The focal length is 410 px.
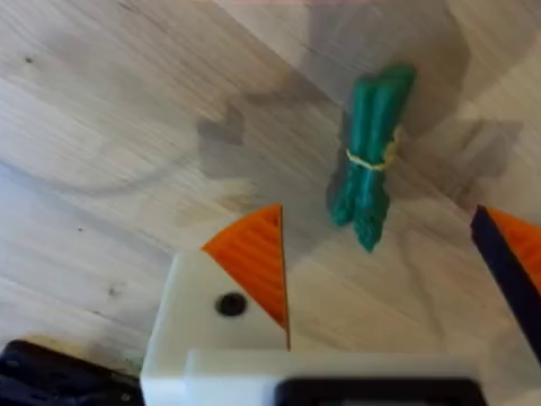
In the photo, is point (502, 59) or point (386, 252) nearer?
point (502, 59)

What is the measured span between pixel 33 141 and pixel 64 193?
34mm

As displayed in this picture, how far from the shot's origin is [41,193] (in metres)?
0.242

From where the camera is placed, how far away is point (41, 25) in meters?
0.189

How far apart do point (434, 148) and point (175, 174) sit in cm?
15.1

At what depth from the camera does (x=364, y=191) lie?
0.224m

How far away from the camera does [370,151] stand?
0.690 ft

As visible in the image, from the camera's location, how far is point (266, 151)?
0.761 ft

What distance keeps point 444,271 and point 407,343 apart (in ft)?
0.285

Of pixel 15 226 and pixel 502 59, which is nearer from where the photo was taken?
pixel 502 59

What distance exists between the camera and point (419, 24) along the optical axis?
7.69 inches

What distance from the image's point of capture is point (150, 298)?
300 mm

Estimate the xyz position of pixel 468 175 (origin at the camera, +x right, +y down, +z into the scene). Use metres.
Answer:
(0.121, -0.017, 0.247)

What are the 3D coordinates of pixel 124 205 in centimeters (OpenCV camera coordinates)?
(-8.7, 0.2, 25.0)

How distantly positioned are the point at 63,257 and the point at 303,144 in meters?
0.174

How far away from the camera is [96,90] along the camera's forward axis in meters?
0.208

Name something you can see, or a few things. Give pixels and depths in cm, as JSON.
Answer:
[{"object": "vegetable", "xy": [371, 160], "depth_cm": 21.2}]

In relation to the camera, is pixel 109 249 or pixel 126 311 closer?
pixel 109 249
